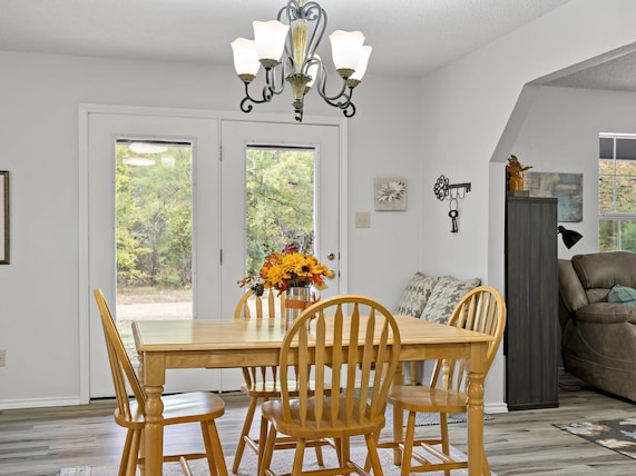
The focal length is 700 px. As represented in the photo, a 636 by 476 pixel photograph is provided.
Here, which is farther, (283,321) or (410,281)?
(410,281)

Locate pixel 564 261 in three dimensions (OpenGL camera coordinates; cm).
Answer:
(190, -19, -542)

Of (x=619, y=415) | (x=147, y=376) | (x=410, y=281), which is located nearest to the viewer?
(x=147, y=376)

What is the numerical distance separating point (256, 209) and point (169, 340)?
8.26 ft

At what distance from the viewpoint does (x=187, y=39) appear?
4.36m

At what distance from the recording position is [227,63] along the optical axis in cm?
497

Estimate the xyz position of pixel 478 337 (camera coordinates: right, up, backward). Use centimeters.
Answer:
(66, -41, -288)

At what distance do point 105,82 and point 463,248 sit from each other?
2.73 meters

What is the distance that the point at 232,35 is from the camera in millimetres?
4268

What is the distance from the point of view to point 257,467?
331 cm

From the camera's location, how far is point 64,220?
15.5 ft

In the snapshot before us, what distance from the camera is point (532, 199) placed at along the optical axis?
182 inches

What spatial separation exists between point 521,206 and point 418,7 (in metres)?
1.55

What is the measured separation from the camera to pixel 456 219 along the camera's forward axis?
4924mm

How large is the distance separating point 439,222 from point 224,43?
201 centimetres

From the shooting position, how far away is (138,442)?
8.80 ft

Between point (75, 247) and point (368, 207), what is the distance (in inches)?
84.5

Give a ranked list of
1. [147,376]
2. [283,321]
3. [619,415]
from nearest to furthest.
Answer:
[147,376]
[283,321]
[619,415]

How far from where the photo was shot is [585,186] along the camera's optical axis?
5.86 meters

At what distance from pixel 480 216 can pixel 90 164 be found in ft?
8.71

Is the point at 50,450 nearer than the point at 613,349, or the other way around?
the point at 50,450

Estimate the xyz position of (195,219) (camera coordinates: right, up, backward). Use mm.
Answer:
(-868, 130, -4933)
